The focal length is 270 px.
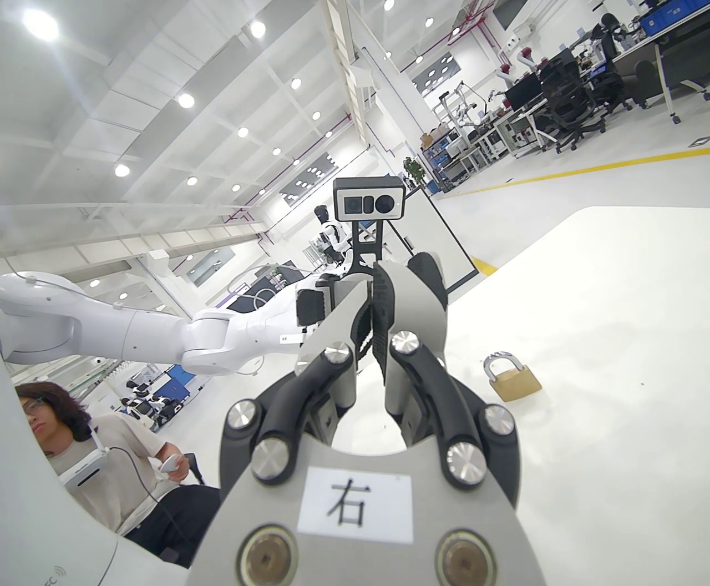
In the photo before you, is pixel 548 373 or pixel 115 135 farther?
pixel 115 135

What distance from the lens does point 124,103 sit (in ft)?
9.203

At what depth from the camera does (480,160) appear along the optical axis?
587.4 centimetres

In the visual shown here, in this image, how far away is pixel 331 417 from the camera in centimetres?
8.6

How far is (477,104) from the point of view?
564.0 cm

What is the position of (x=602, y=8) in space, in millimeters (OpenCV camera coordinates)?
(2971, -3332, 2849)

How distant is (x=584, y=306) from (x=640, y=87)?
420.6 cm

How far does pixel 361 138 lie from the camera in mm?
6166

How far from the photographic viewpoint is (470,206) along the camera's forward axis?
436.3cm

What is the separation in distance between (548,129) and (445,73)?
3.111 metres

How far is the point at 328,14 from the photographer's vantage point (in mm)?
3343

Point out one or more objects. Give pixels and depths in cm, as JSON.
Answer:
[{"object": "brass padlock", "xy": [512, 382], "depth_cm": 28.4}, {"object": "table", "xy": [609, 332], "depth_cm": 27.5}]

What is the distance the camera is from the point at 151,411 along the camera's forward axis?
149.60 inches

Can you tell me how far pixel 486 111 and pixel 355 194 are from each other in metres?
6.732

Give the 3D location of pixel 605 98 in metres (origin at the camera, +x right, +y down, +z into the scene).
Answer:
(3.313, -2.429, 3.350)

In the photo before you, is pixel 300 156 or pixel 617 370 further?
pixel 300 156

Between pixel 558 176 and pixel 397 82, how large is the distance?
3106 millimetres

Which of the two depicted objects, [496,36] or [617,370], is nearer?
[617,370]
